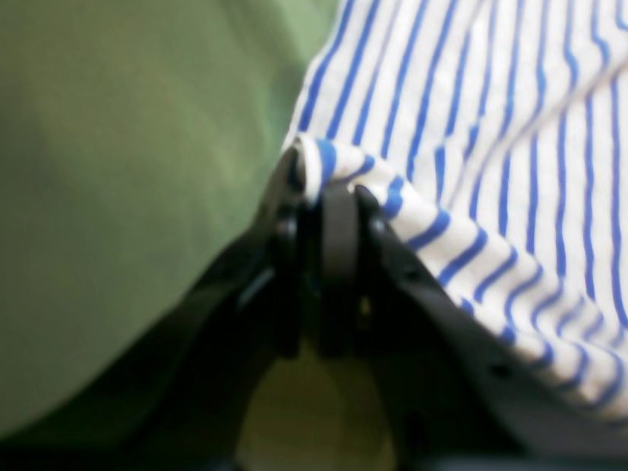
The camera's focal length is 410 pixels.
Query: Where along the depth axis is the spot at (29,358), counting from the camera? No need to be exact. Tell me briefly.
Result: It's 0.18m away.
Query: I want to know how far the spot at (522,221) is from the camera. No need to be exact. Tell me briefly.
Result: Approximately 0.20m.
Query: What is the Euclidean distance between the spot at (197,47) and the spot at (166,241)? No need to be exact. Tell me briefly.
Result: roughly 0.11m
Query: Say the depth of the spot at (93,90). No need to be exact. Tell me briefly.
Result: 0.22m.
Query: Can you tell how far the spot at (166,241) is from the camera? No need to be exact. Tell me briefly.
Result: The camera is 0.20m from the spot at (166,241).
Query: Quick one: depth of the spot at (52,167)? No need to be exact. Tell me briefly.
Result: Estimated at 0.20m.
